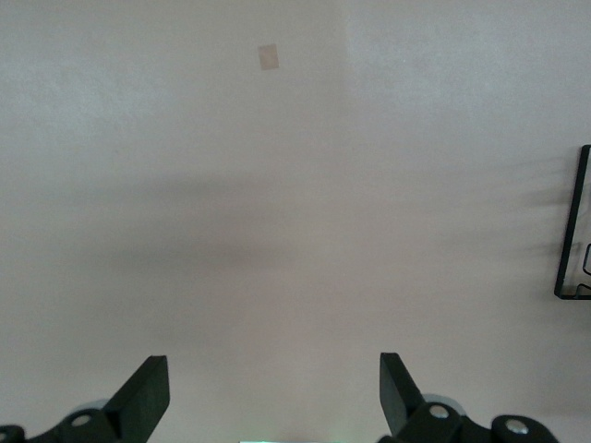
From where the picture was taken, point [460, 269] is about 534 millimeters away.
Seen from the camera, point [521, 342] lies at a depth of 565 millimeters.
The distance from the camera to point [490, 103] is 467 millimeters.
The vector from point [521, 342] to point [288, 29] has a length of 582 millimeters.
